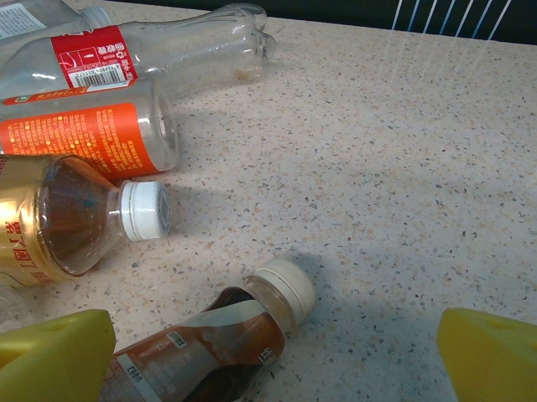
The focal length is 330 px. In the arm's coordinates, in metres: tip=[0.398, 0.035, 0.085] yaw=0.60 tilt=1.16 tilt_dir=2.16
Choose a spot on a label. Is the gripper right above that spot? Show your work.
Label: at (94, 58)
Spot straight below the gripper: (270, 372)
Offset right in the picture: about -0.123 m
Offset up in the picture: about 0.187 m
Picture right, in the arm's axes = (cos(yaw), sin(yaw)) = (cos(0.60), sin(0.60)) = (0.825, 0.565)
Picture up, in the arm's axes = (-sin(yaw), cos(yaw)) = (-0.565, 0.825)
Move = offset right * picture right + offset up * picture up = -0.123 * (0.825, 0.565) + 0.187 * (-0.565, 0.825) = (-0.207, 0.085) m
New position = tip + move = (0.398, 0.035) + (-0.207, 0.085) = (0.191, 0.120) m
Distance to move = sqrt((-0.207)^2 + 0.085^2) = 0.224 m
Lined up (within 0.02 m)? 0.224 >= 0.02, so no
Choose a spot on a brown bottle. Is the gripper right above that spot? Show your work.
Brown bottle: at (207, 358)
Spot straight below the gripper: (270, 372)
Offset right in the picture: about -0.023 m
Offset up in the picture: about 0.000 m
Picture right, in the arm's axes = (cos(yaw), sin(yaw)) = (cos(0.60), sin(0.60)) = (0.825, 0.565)
Picture up, in the arm's axes = (-sin(yaw), cos(yaw)) = (-0.565, 0.825)
Move = offset right * picture right + offset up * picture up = -0.023 * (0.825, 0.565) + 0.000 * (-0.565, 0.825) = (-0.019, -0.013) m
New position = tip + move = (0.398, 0.035) + (-0.019, -0.013) = (0.379, 0.022) m
Distance to move = sqrt((-0.019)^2 + (-0.013)^2) = 0.023 m
Lined up (within 0.02 m)? 0.023 >= 0.02, so no
